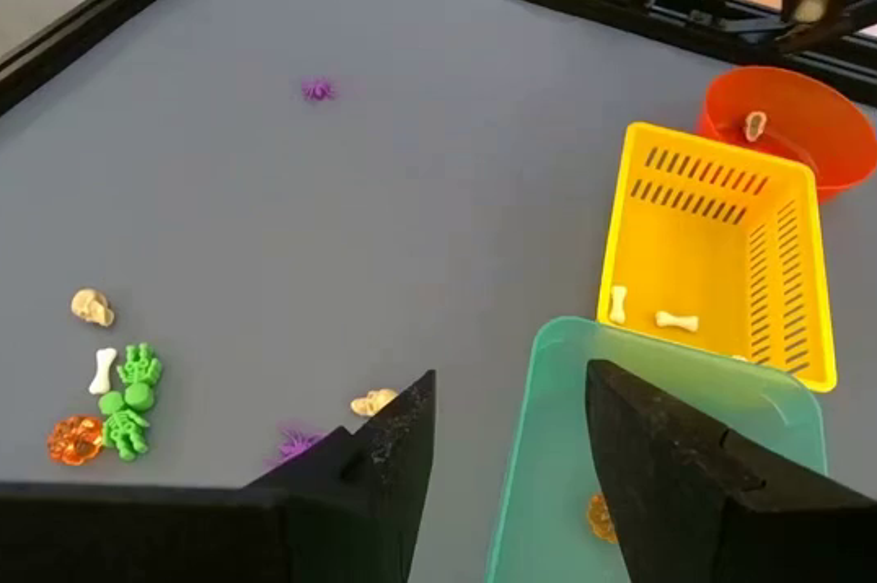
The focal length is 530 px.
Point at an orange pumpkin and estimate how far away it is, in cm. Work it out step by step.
Pixel: (74, 442)
Opposite edges: (48, 440), (101, 440)
Apparent size = 101 - 48 = 53 px
Real size ≈ 2.4 cm
Distance = focal length × real size / apparent size = 530 × 2.4 / 53 = 24.0 cm
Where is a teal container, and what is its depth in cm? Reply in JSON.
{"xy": [548, 551], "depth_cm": 24.7}
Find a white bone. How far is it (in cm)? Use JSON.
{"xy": [106, 355], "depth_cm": 27.4}
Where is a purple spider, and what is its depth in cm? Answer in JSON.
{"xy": [320, 92], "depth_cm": 39.7}
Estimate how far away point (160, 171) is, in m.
0.346
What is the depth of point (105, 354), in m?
0.274
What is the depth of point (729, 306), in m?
0.323
